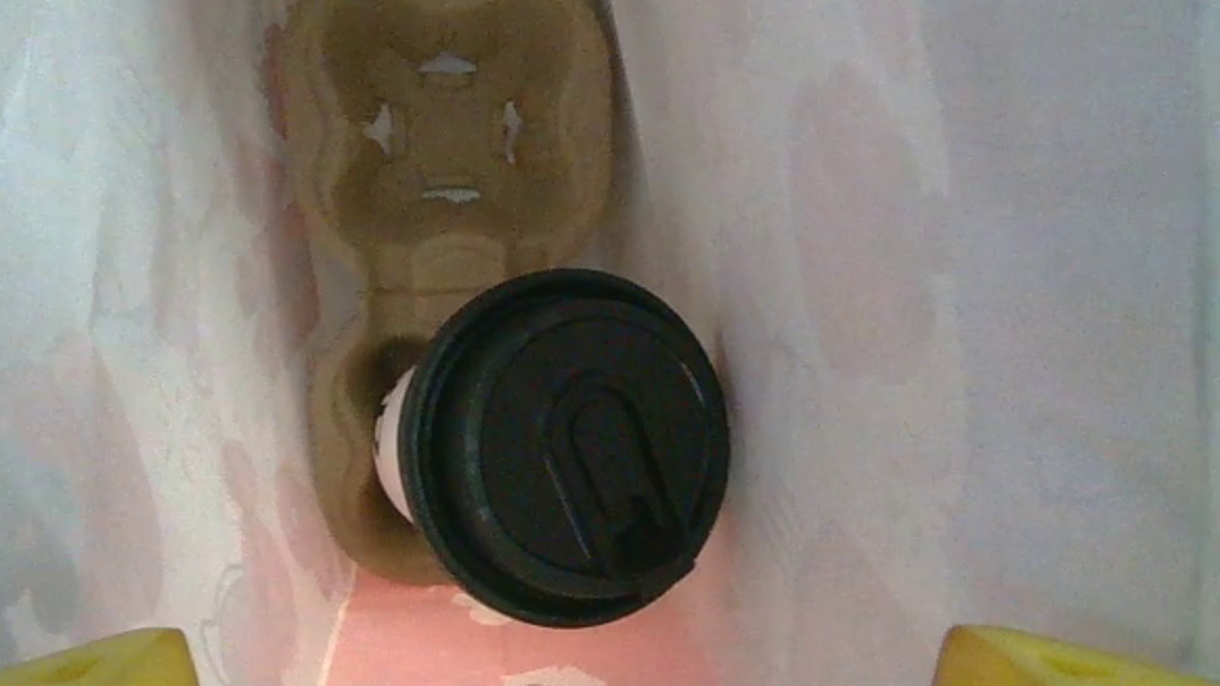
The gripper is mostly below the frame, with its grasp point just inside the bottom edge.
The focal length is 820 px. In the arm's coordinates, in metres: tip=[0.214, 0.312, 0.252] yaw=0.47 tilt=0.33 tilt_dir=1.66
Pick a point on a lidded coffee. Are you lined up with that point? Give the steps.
Lidded coffee: pixel (567, 445)
Spot straight below the gripper: (511, 460)
Gap right in the image ~ 0.013 m
Gap up in the image ~ 0.002 m
Image right, in the arm's axes = (cos(yaw), sin(yaw)) = (cos(0.47), sin(0.47)) = (0.892, 0.453)
Image up, in the arm's axes = (-sin(yaw), cos(yaw)) = (-0.453, 0.892)
Move = gap right * image right + gap up * image up = 0.013 * (0.892, 0.453) + 0.002 * (-0.453, 0.892) = (0.011, 0.008) m
Goal = tip + move = (0.214, 0.312) + (0.011, 0.008) = (0.225, 0.320) m
Length of the move = sqrt(0.011**2 + 0.008**2) = 0.014 m
Lined up (within 0.02 m)? 0.014 < 0.02, so yes
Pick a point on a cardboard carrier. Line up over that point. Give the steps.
Cardboard carrier: pixel (554, 47)
Spot straight below the gripper: (511, 460)
Gap right in the image ~ 0.025 m
Gap up in the image ~ 0.111 m
Image right, in the arm's axes = (cos(yaw), sin(yaw)) = (cos(0.47), sin(0.47)) = (0.892, 0.453)
Image up, in the arm's axes = (-sin(yaw), cos(yaw)) = (-0.453, 0.892)
Move = gap right * image right + gap up * image up = 0.025 * (0.892, 0.453) + 0.111 * (-0.453, 0.892) = (-0.028, 0.110) m
Goal = tip + move = (0.214, 0.312) + (-0.028, 0.110) = (0.186, 0.422) m
Length of the move = sqrt((-0.028)**2 + 0.110**2) = 0.114 m
Lined up already (within 0.02 m)? 0.114 >= 0.02, so no
